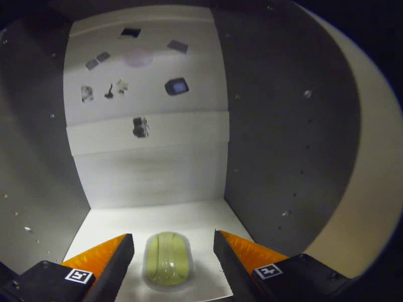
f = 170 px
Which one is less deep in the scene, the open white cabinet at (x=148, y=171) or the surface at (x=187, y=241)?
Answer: the surface at (x=187, y=241)
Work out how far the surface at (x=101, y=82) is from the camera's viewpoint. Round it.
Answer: around 0.27 m
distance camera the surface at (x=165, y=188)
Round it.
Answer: around 0.36 m
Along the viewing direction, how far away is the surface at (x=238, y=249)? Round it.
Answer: around 0.10 m
